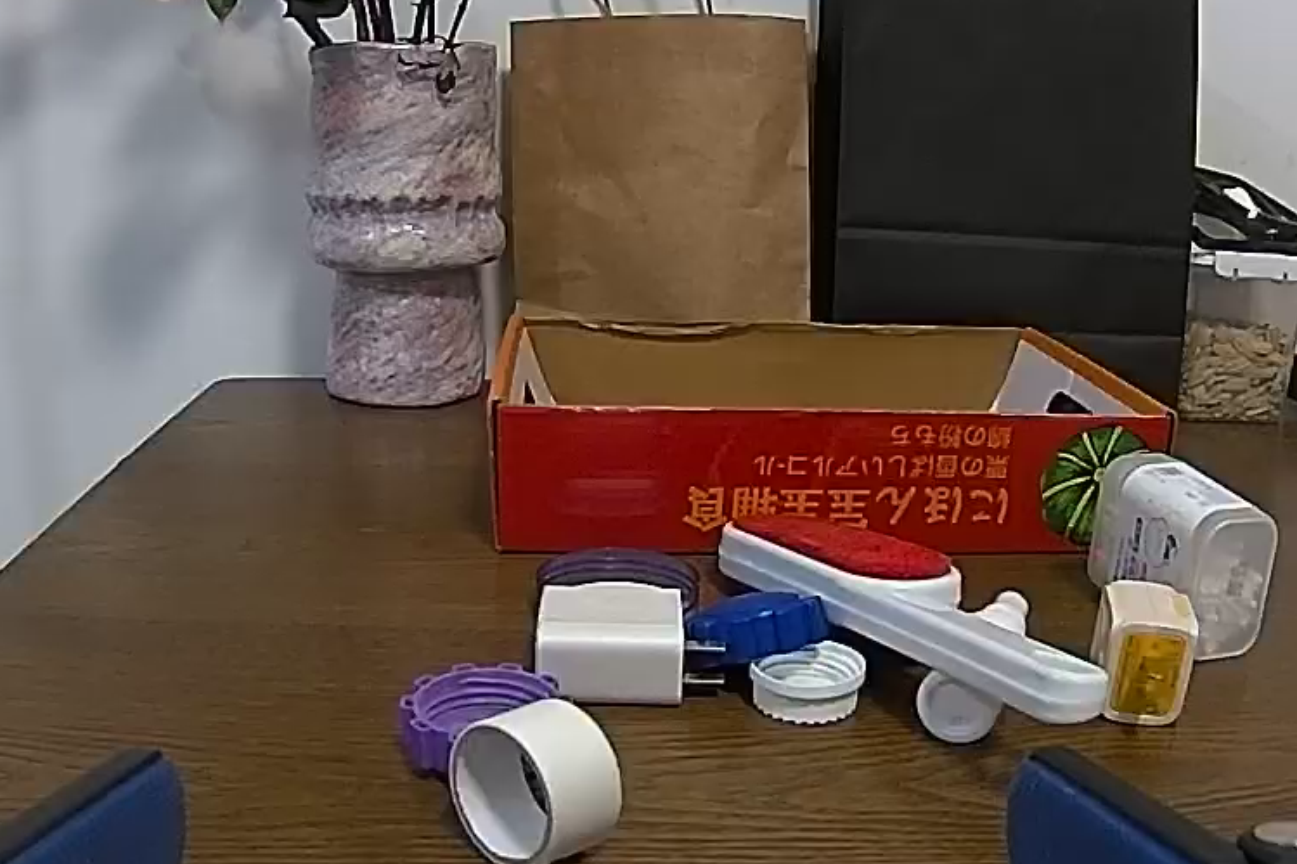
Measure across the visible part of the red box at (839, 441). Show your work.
Actual size ≈ 29.9 cm
Edge pixels: (493, 432), (1130, 449)
Size in pixels = √((1130 - 493)² + (449 - 432)²) = 637 px
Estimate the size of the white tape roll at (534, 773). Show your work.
Actual size ≈ 4.2 cm
Edge pixels: (511, 710), (561, 860)
Size in pixels = √((561 - 511)² + (860 - 710)²) = 158 px
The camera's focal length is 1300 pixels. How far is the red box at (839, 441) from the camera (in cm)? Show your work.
Depth = focal length · actual size / size in pixels = 1300 · 29.9 / 637 = 61.0 cm
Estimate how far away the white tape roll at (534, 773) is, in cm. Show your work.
Depth = focal length · actual size / size in pixels = 1300 · 4.2 / 158 = 34.6 cm
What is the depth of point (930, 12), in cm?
78.4
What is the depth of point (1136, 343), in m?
0.824
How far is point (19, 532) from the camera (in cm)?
99.3
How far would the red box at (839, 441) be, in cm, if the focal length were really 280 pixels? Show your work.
Depth = focal length · actual size / size in pixels = 280 · 29.9 / 637 = 13.1 cm
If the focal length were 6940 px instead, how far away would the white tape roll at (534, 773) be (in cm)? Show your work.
Depth = focal length · actual size / size in pixels = 6940 · 4.2 / 158 = 184.5 cm
